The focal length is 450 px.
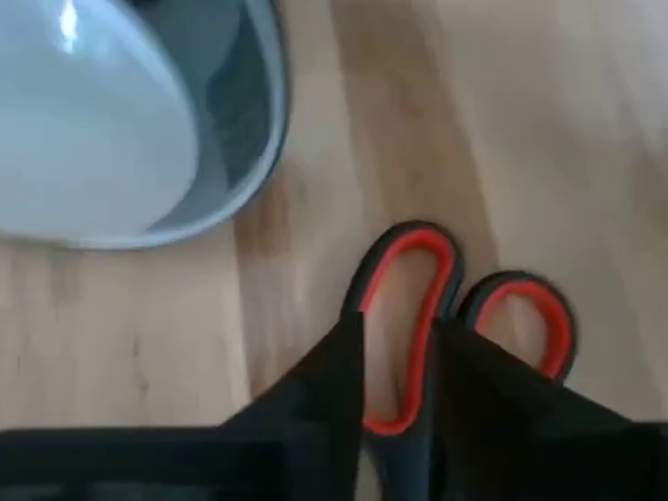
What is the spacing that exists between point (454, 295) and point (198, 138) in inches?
3.26

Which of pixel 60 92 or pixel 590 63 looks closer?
pixel 60 92

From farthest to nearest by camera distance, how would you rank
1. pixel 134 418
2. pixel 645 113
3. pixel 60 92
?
pixel 645 113 > pixel 134 418 > pixel 60 92

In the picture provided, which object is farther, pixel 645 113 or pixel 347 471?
pixel 645 113

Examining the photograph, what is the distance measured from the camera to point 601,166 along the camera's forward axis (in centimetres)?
15.2

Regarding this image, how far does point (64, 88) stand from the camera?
0.092 m

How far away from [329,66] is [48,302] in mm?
116

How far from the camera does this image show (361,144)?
0.497 ft

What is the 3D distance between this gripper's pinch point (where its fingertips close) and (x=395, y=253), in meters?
0.032

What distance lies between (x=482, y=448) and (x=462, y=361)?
14 mm

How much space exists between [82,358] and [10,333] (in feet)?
0.072

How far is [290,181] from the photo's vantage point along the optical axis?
147 mm

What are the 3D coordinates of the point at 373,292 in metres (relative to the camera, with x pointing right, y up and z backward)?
(0.012, -0.012, -0.133)

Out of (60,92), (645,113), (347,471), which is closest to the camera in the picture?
(347,471)

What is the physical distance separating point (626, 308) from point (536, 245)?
3.5 centimetres

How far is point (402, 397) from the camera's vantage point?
128mm

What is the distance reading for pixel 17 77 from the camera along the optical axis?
0.090m

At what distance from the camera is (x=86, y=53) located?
0.084m

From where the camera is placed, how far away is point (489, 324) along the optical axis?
0.135m

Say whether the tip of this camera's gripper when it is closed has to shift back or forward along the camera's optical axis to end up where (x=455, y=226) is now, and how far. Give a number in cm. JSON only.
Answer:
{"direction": "forward", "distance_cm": 3.7}

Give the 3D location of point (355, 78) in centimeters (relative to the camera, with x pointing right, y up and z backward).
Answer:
(0.8, 6.0, -15.8)

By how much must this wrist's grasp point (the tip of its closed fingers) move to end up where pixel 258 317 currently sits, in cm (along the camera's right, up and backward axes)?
(-3.9, -0.2, -2.8)

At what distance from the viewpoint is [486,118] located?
0.510ft

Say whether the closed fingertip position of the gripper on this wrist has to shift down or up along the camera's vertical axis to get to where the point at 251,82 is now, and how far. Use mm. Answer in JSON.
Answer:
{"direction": "up", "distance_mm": 52}

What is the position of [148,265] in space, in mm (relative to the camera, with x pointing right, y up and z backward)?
(-56, -4, -139)
